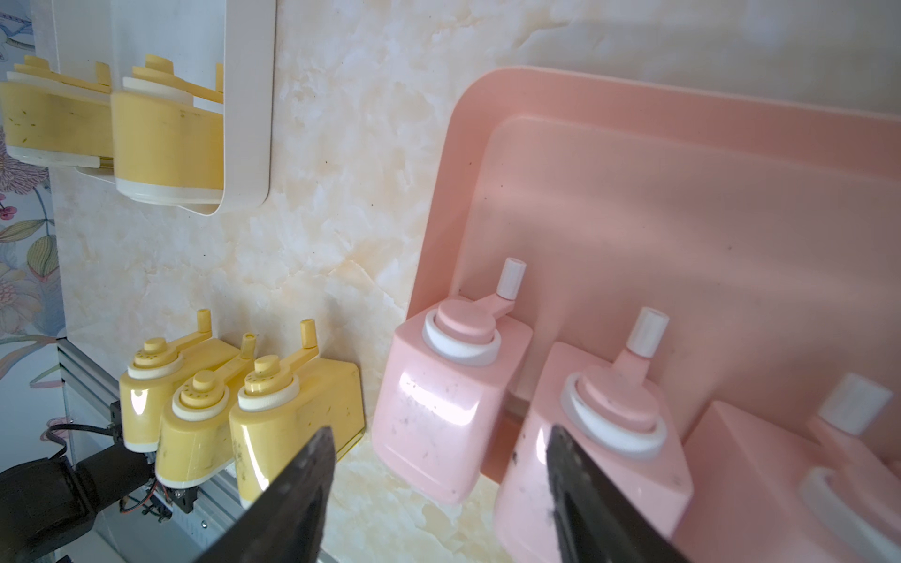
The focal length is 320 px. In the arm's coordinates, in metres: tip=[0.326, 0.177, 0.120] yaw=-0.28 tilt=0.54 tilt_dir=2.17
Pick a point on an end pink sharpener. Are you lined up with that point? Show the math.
End pink sharpener: pixel (458, 348)
Going straight down, the gripper lands at: (474, 401)
Error right in the picture ≈ -0.009 m
Error up in the picture ≈ 0.017 m
Picture right, in the arm's axes = (cos(yaw), sin(yaw)) = (cos(-0.28), sin(-0.28)) = (0.961, -0.276)
Picture up, in the arm's axes = (-sin(yaw), cos(yaw)) = (0.276, 0.961)
Move = error right · picture right + error up · picture up = -0.009 · (0.961, -0.276) + 0.017 · (0.276, 0.961) = (-0.004, 0.019) m
Goal = tip + move = (0.326, 0.177) + (-0.004, 0.019) = (0.322, 0.196) m
Length of the move = √((-0.004)² + 0.019²) = 0.019 m
Lined up (within 0.02 m)? 0.019 < 0.02, so yes
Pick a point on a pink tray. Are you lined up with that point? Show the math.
Pink tray: pixel (718, 209)
Going straight down, the gripper lands at: (474, 401)
Error right in the picture ≈ 0.089 m
Error up in the picture ≈ 0.071 m
Picture right, in the arm's axes = (cos(yaw), sin(yaw)) = (cos(-0.28), sin(-0.28)) = (0.961, -0.276)
Picture up, in the arm's axes = (-sin(yaw), cos(yaw)) = (0.276, 0.961)
Move = error right · picture right + error up · picture up = 0.089 · (0.961, -0.276) + 0.071 · (0.276, 0.961) = (0.105, 0.044) m
Goal = tip + move = (0.326, 0.177) + (0.105, 0.044) = (0.431, 0.221) m
Length of the move = √(0.105² + 0.044²) = 0.114 m
Lined up (within 0.02 m)? 0.114 ≥ 0.02, so no
